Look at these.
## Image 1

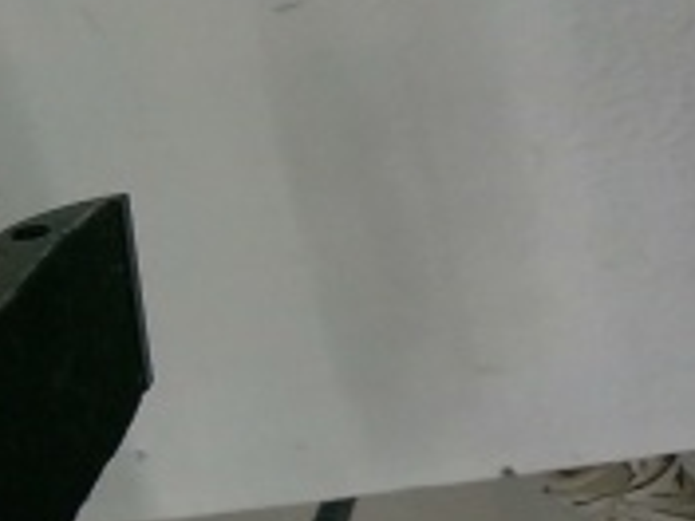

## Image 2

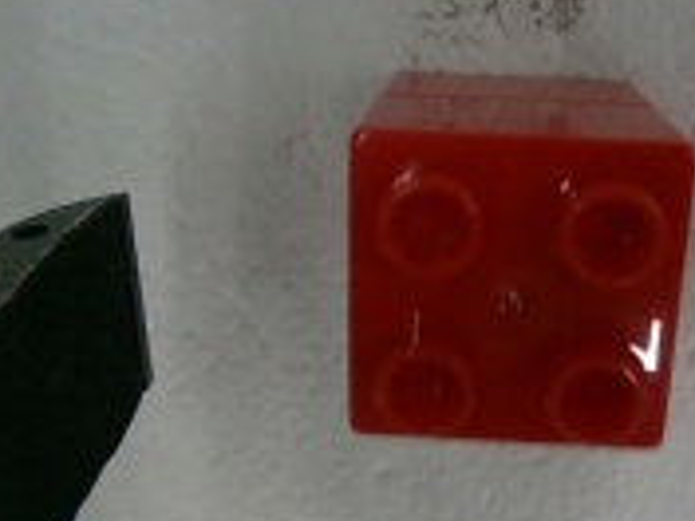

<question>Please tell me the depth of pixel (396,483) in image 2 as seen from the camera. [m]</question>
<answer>Depth: 0.136m.</answer>
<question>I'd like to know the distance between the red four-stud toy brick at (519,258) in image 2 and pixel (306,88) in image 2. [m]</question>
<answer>About 0.050m.</answer>
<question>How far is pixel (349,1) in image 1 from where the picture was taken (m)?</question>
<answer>About 0.153m.</answer>
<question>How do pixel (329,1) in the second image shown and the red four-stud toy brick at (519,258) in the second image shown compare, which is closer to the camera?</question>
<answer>The red four-stud toy brick at (519,258) in the second image shown, it seems.</answer>
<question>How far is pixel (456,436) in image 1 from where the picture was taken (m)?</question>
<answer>It's 0.180m away.</answer>
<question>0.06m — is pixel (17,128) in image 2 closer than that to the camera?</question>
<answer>no</answer>
